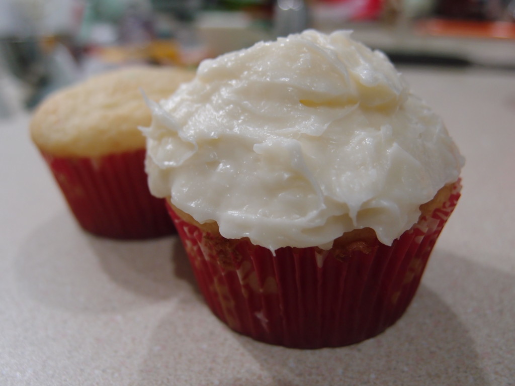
Q1. Measure how far the golden cupcake top at pixel [103, 112] and the pleated paper liner at pixel [310, 284] are from each other.
A1. The estimated distance from the pleated paper liner at pixel [310, 284] to the golden cupcake top at pixel [103, 112] is 8.6 centimetres.

Q2. please estimate depth for the golden cupcake top at pixel [103, 112]
A2. The camera is separated from the golden cupcake top at pixel [103, 112] by 17.8 centimetres.

